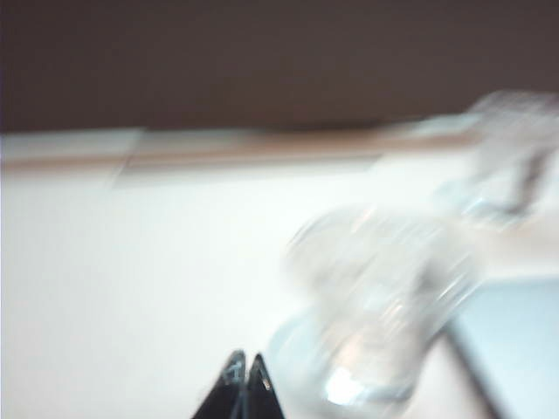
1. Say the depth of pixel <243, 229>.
Around 456 mm.
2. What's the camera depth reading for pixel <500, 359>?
Around 258 mm.
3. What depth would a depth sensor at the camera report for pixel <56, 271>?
Around 395 mm.
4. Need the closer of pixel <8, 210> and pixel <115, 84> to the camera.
Pixel <8, 210>.
